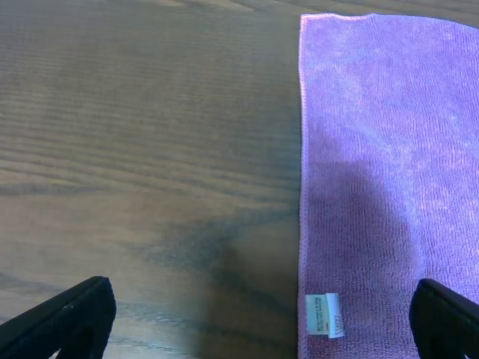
Down or up: in the picture, where is the purple cloth at (440, 103) compared with the small white care label? Up
Is the small white care label located left of the jaws in this frame? No
If the robot picked up the purple cloth at (440, 103), would it need to carry it left or right to reach the small white care label? Left
